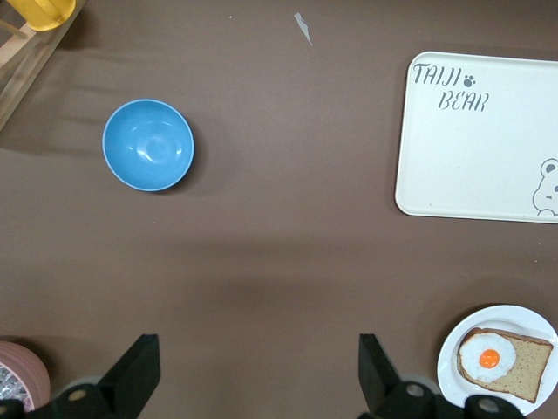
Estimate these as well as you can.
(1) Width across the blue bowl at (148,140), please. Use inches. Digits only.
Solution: 5.2
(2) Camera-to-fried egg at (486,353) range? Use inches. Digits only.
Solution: 22.9
